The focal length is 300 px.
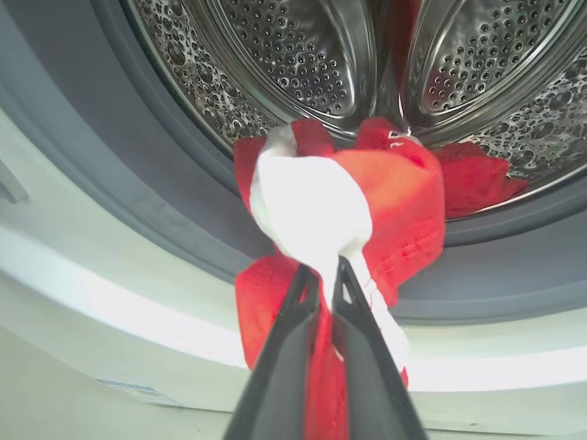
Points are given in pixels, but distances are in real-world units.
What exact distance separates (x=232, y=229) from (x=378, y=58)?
0.309m

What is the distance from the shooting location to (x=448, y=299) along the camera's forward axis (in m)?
0.160

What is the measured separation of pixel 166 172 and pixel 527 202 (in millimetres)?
207

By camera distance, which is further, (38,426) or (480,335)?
(38,426)

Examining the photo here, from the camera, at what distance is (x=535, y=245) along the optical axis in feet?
0.505

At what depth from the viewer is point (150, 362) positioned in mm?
275

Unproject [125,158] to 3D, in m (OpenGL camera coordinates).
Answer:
(-0.070, 0.026, -0.133)

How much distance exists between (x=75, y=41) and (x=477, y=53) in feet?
1.284

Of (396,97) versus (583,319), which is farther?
(396,97)

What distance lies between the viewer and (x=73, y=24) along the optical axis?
4.52 inches

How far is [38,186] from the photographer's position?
0.146m

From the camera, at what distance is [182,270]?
0.188m

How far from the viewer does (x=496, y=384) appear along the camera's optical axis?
0.203 metres

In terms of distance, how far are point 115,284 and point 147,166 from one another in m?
0.101

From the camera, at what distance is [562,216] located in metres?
0.153

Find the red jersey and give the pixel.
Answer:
(405,195)

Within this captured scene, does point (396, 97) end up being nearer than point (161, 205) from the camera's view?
No

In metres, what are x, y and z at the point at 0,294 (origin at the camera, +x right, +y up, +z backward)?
(-0.181, -0.046, -0.201)
